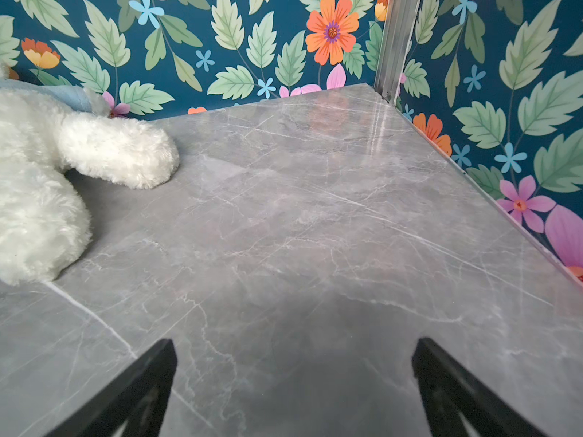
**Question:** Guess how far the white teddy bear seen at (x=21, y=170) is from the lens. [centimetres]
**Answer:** Roughly 19.8 centimeters from the viewpoint.

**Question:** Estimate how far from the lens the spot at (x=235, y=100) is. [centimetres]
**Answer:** Approximately 40.3 centimeters.

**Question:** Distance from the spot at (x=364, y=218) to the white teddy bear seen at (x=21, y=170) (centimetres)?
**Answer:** The distance is about 30.2 centimeters.

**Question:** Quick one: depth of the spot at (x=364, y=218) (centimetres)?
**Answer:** The camera is 24.4 centimeters from the spot at (x=364, y=218).

